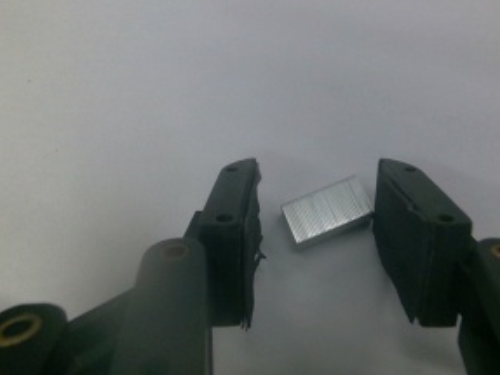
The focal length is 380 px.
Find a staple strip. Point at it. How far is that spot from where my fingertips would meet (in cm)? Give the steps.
Where the fingertips would meet: pixel (313, 194), depth: about 11.2 cm
Staple strip: pixel (326, 210), depth: about 10.5 cm
Forward = object depth - fingertip depth = 10.5 - 11.2 = -0.7 cm
Right of the fingertips: about 0.3 cm
Down from the fingertips: about 0.4 cm
Total distance = sqrt(forward^2 + right^2 + down^2) = sqrt((-0.7)^2 + 0.3^2 + 0.4^2) = 0.9 cm
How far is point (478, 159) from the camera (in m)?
0.12
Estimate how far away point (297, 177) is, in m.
0.12
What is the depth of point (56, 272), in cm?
10.8
